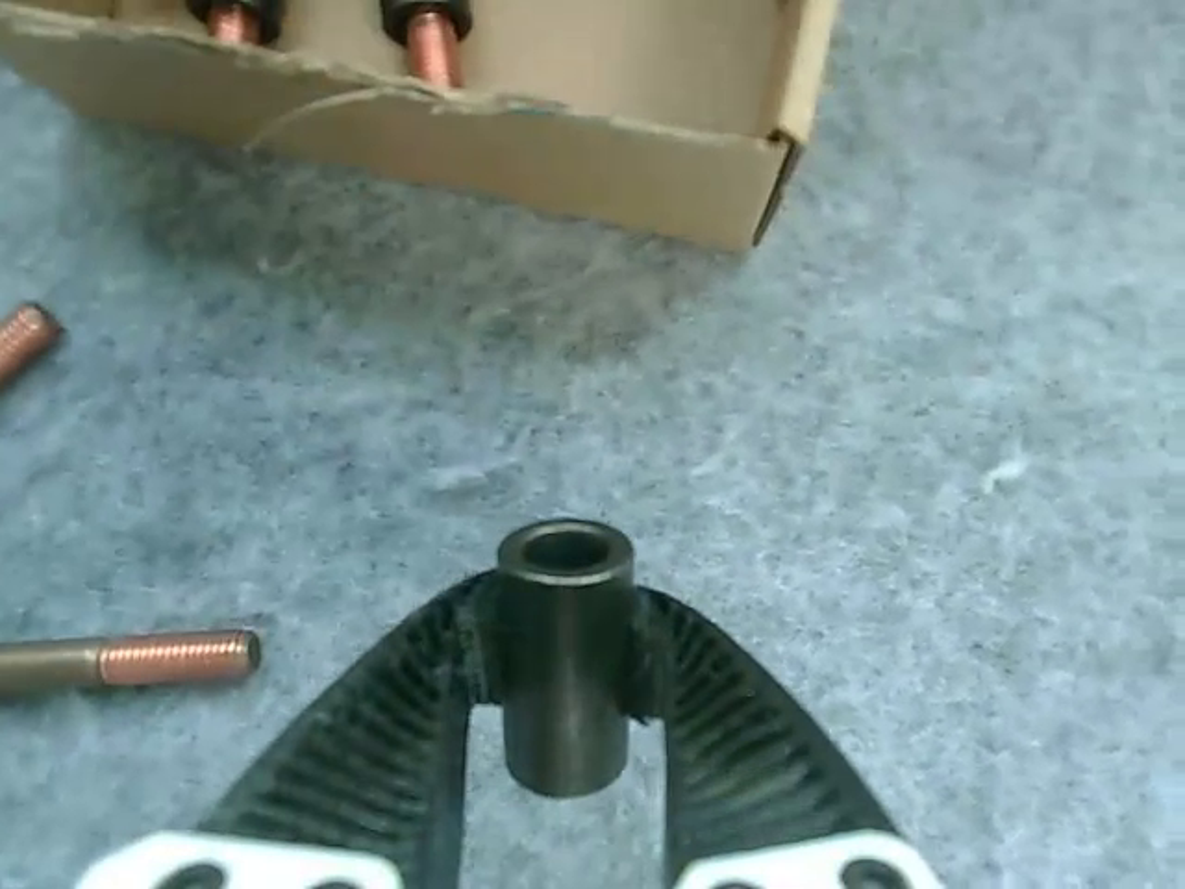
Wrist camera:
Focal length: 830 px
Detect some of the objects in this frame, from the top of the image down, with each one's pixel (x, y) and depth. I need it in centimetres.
- copper threaded bolt: [432, 49], 16.9 cm
- brown cardboard box: [684, 119], 17.8 cm
- copper threaded bolt: [26, 334], 17.5 cm
- copper threaded bolt: [232, 654], 16.8 cm

